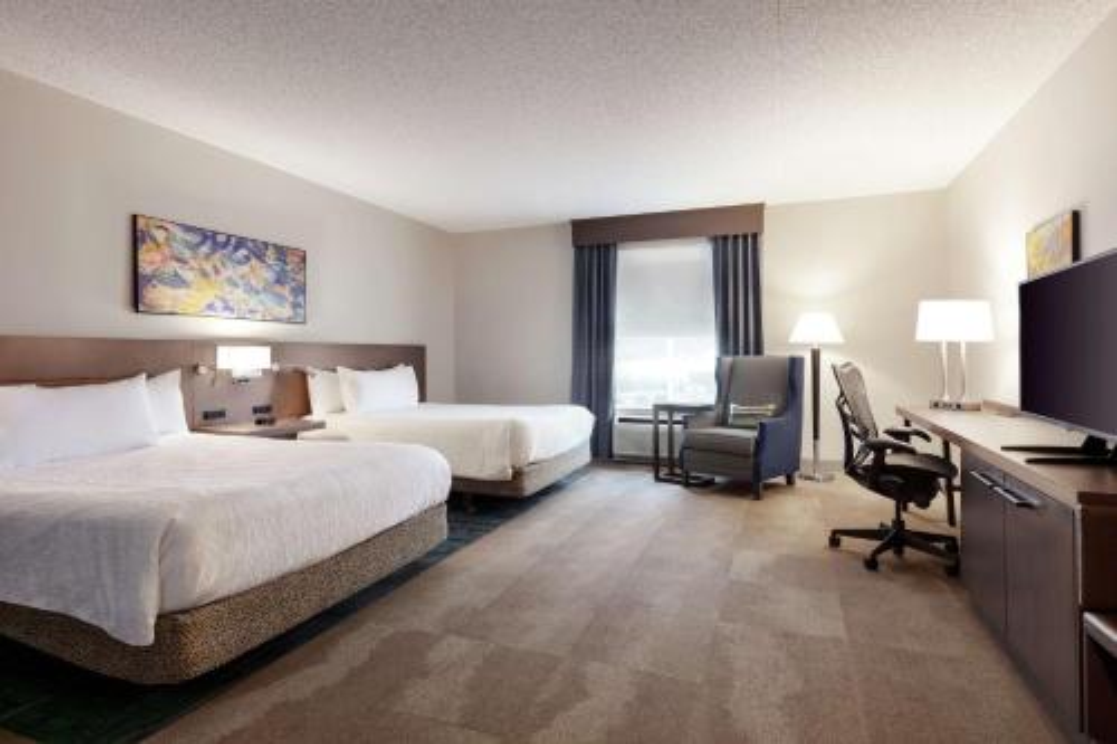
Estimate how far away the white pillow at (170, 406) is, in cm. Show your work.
Edges: (163, 372), (171, 435)
True span: about 39.1 cm
Apparent span = sqrt((171 - 163)^2 + (435 - 372)^2) = 64 px
Focal length: about 580 px
Depth = focal length * true span / apparent span = 580 * 39.1 / 64 = 354.3 cm
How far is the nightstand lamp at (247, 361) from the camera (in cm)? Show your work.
Edges: (215, 363), (271, 363)
True span: about 38.3 cm
Apparent span = 271 - 215 = 56 px
Depth = focal length * true span / apparent span = 580 * 38.3 / 56 = 396.7 cm
